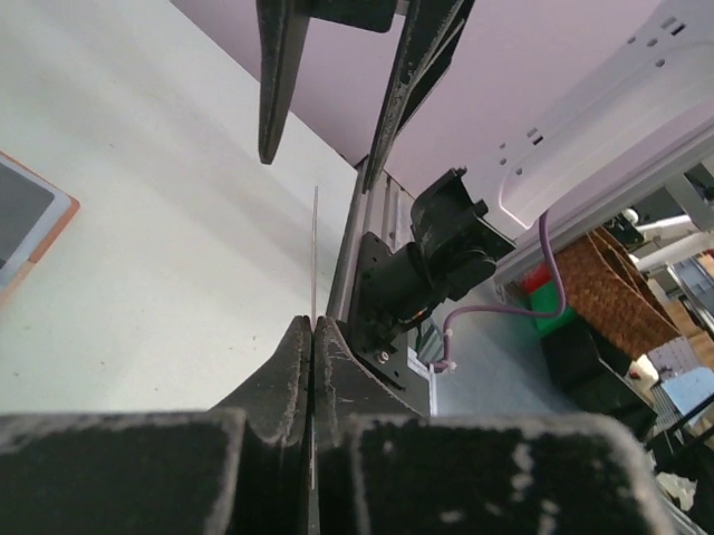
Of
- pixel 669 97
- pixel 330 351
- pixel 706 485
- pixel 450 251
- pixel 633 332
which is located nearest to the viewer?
pixel 330 351

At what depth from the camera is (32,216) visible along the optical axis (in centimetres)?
24.4

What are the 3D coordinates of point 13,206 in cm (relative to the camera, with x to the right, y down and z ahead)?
(-18.2, -3.2, 23.9)

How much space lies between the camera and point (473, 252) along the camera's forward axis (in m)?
0.409

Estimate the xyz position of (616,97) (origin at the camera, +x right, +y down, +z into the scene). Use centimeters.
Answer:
(18.0, -11.9, 34.8)

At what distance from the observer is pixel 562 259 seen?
29.90 inches

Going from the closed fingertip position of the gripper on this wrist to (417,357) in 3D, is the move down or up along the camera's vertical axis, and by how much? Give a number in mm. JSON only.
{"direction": "down", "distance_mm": 73}

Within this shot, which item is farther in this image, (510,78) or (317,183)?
(510,78)

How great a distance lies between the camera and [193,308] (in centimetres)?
32.2

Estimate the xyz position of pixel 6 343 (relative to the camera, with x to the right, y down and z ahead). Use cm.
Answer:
(-17.3, 3.8, 22.2)

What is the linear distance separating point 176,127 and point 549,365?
0.623 m

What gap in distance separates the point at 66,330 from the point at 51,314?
1.1cm

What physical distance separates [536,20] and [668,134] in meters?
0.244

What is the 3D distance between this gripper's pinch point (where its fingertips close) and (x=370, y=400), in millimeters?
68

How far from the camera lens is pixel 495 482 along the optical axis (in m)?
0.031

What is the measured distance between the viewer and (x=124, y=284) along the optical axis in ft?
0.954

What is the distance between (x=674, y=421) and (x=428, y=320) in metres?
2.314

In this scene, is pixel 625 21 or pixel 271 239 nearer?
pixel 271 239

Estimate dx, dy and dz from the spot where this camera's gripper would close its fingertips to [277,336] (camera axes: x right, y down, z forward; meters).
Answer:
(-0.049, 0.035, 0.220)

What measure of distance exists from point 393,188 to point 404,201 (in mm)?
26

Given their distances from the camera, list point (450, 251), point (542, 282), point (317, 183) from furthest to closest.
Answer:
point (542, 282) > point (317, 183) > point (450, 251)

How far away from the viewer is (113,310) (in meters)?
0.274

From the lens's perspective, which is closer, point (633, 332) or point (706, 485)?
point (633, 332)

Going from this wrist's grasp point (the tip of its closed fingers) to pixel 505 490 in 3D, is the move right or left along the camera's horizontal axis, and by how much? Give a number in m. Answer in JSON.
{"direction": "right", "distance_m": 0.023}

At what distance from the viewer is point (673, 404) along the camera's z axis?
281.8 centimetres

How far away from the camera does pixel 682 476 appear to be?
2.094 meters

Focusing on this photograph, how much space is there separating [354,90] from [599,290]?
45.1 cm
